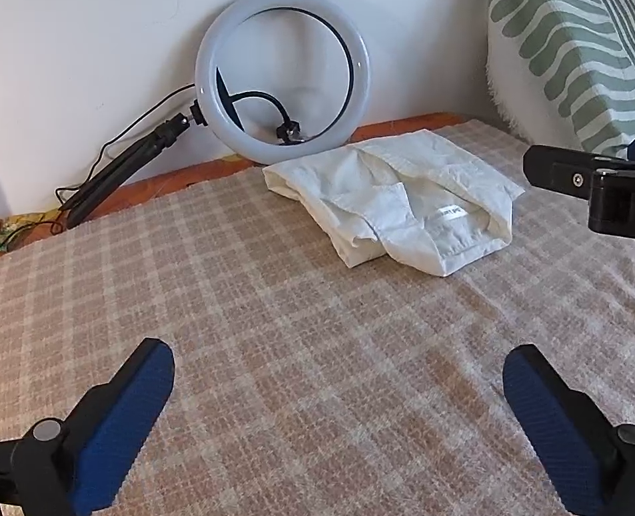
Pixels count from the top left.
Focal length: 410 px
Of the checked bedspread at (267, 377) and the surface at (611, 31), the more distant from the viewpoint is the surface at (611, 31).
The range from the camera to the surface at (197, 330) is 33.9 cm.
From the lens, the surface at (387, 47) is about 63.2 cm away.
The surface at (424, 431) appears at a camera distance of 25.0 cm.
Along the camera's viewing axis, the surface at (374, 455) is 23.9 cm out.
Measured from the camera, the surface at (401, 407) is 26.8 cm away.
